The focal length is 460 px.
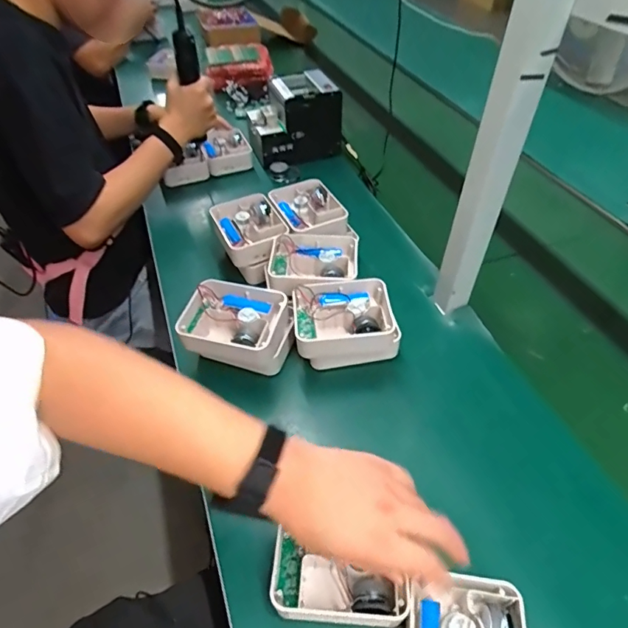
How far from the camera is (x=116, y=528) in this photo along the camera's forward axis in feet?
3.466

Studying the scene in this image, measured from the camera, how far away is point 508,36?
458 millimetres

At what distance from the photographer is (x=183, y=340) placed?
1.957ft

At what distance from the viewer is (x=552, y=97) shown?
1.343m

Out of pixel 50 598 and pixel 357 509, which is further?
pixel 50 598

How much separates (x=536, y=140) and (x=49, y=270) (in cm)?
130.8

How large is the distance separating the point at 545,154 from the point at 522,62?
100.0cm

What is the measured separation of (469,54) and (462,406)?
0.851 meters

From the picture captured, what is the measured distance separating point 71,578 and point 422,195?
3.781ft

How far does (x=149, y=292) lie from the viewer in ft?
3.320

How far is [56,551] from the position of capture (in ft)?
3.287

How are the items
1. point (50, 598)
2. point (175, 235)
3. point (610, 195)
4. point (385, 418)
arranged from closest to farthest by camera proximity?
point (385, 418) → point (175, 235) → point (50, 598) → point (610, 195)

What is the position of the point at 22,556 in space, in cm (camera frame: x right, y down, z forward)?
(-61.0, 50.9, 97.0)

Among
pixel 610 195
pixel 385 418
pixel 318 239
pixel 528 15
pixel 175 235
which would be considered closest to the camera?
pixel 528 15

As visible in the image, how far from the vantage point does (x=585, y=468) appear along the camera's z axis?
1.819ft

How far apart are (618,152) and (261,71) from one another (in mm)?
1005

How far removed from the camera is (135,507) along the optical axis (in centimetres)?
107.0

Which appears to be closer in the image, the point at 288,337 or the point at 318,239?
the point at 288,337

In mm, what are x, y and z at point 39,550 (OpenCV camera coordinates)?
(-583, 503, 984)

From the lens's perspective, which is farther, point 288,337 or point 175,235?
point 175,235

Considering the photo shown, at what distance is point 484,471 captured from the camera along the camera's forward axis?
57.4 centimetres

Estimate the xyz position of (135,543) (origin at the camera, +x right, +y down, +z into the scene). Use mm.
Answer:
(-413, 533, 1076)

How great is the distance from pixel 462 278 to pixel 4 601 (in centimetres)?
110.0
